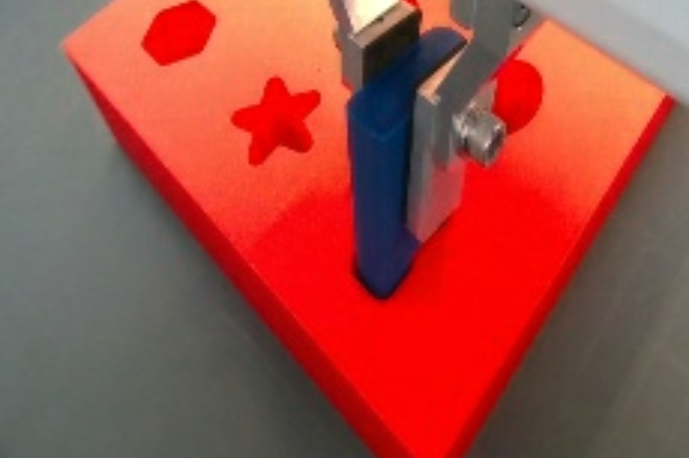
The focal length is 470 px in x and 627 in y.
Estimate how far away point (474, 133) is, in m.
0.109
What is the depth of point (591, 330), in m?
0.205
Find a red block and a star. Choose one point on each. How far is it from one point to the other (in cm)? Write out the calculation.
Red block: at (259, 181), depth ≈ 18.4 cm
Star: at (277, 121), depth ≈ 19.7 cm
Offset in the image plane ≈ 2.1 cm
Depth offset = 19.7 - 18.4 = 1.3 cm
Distance = sqrt(offset in the image plane^2 + depth offset^2) = sqrt(2.1^2 + 1.3^2) = 2.5 cm
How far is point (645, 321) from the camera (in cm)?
20.5
